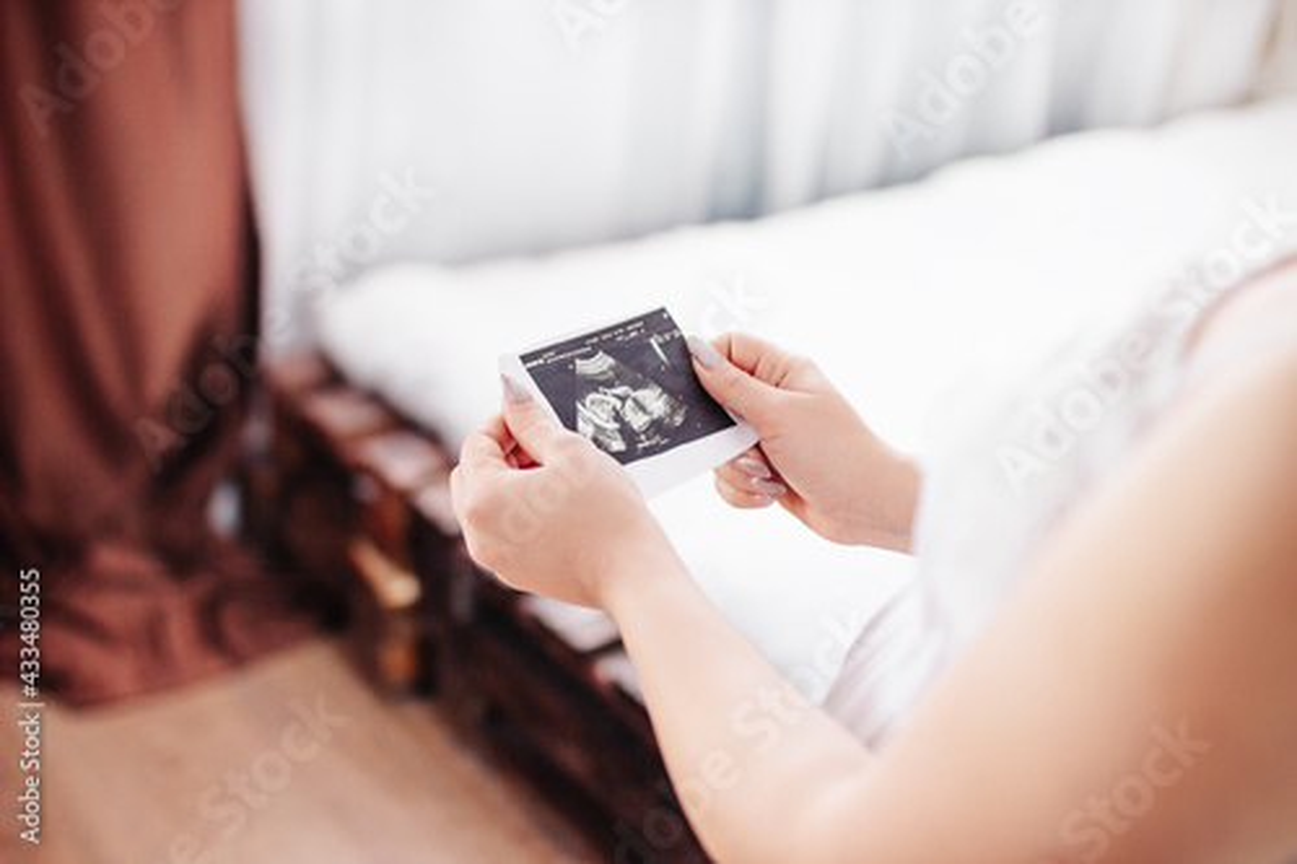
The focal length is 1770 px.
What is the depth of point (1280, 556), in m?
0.56
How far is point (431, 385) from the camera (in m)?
1.26
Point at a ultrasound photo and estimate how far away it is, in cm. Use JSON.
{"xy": [629, 387], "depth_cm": 84.9}
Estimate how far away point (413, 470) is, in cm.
123.7
